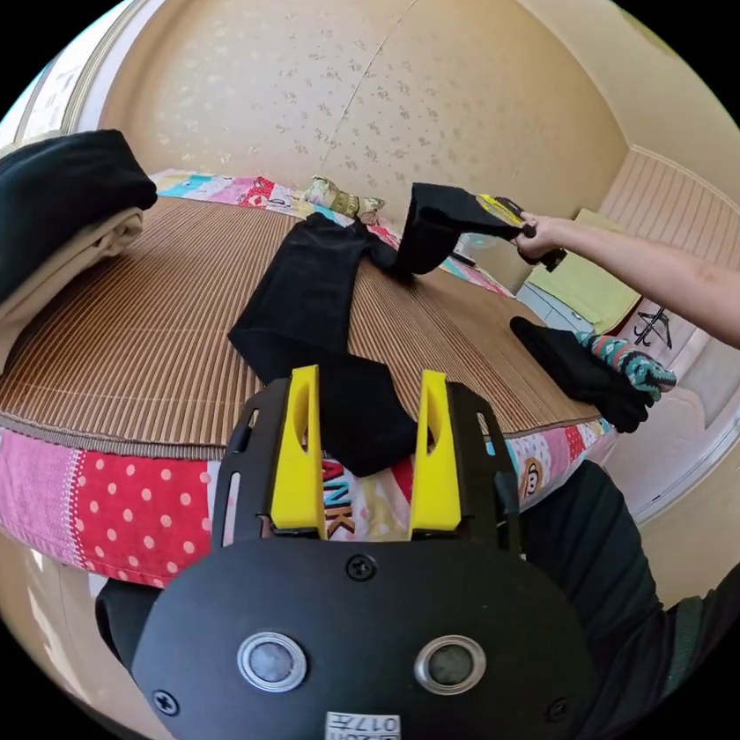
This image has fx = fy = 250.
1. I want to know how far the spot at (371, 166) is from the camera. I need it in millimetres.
Its depth is about 1512 mm.
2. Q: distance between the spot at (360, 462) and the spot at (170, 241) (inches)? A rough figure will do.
Estimated: 25 in.
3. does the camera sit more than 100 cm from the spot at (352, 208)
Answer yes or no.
Yes
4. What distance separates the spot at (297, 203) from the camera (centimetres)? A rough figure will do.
Somewhere near 120 cm.
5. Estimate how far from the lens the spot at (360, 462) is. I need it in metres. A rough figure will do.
It's about 0.25 m away.
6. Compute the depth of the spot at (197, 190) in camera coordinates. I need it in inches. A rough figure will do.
Depth: 33 in.
